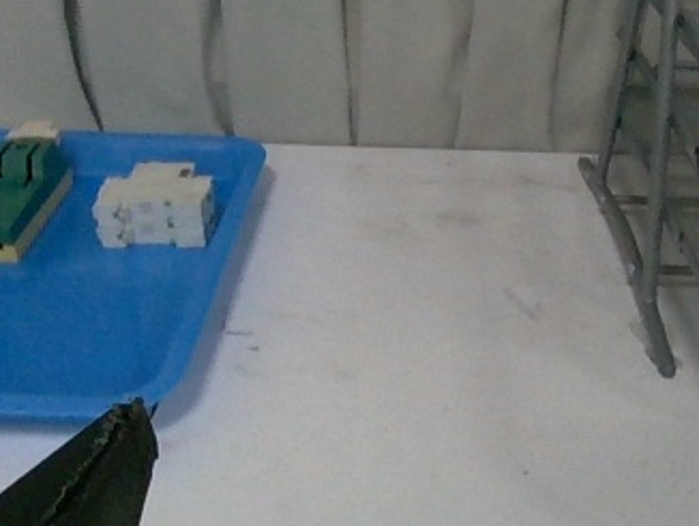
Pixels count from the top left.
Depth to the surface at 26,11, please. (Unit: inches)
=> 28.1 in.
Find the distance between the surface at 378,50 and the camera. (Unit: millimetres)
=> 713 mm.
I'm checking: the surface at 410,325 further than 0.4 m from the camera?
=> Yes.
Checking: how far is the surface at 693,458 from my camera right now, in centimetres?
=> 45.2 cm.
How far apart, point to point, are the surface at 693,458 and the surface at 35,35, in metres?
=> 0.603 m.
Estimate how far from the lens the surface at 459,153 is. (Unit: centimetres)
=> 76.5 cm.
